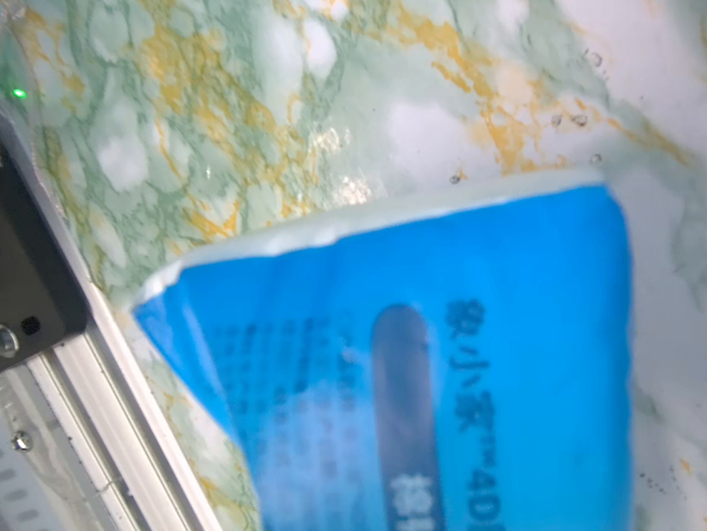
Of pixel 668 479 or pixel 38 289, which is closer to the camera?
pixel 668 479

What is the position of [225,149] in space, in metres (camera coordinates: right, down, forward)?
(-0.040, -0.035, 0.143)

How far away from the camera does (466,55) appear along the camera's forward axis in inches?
4.28

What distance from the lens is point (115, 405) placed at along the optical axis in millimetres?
184

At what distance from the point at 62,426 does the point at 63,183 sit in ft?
0.327

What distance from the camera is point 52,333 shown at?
0.177 m

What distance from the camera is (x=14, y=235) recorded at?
0.171 m

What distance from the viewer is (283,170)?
0.136 metres

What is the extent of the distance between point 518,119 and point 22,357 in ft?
0.678

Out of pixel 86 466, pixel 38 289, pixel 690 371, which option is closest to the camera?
pixel 690 371

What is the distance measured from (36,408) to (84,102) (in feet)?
0.417

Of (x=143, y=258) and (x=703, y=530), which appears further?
(x=143, y=258)

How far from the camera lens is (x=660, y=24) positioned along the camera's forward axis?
0.293ft

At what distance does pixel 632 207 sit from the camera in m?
0.098

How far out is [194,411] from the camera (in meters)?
0.169

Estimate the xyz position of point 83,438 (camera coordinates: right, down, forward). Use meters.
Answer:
(-0.115, 0.071, 0.194)

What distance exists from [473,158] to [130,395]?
0.162 metres

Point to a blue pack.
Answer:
(452, 374)
